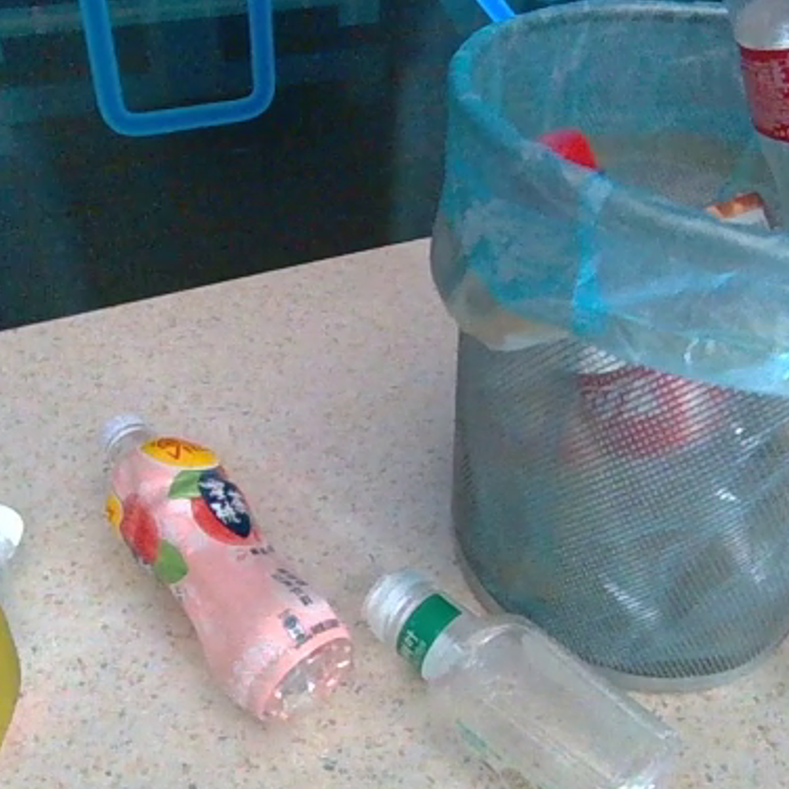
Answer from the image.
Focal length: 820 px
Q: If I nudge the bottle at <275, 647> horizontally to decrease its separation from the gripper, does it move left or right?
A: Right
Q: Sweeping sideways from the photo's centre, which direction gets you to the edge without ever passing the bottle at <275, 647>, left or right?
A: Right
